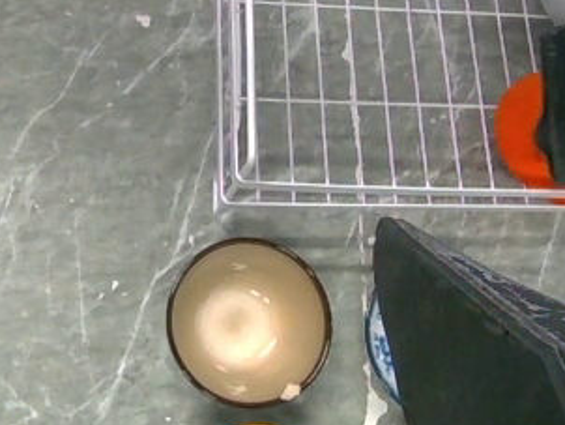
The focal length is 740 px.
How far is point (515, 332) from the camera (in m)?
0.083
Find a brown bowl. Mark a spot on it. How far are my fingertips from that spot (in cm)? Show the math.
Where the fingertips would meet: pixel (183, 230), depth ≈ 14.9 cm
Brown bowl: pixel (247, 306), depth ≈ 54.0 cm
Ahead = object depth - fingertip depth = 54.0 - 14.9 = 39.1 cm
Right of the fingertips ≈ 5.1 cm
Down from the fingertips ≈ 10.5 cm
Distance = √(ahead² + right² + down²) = √(39.1² + 5.1² + 10.5²) = 40.8 cm
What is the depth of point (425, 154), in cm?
61.0
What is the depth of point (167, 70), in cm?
60.8
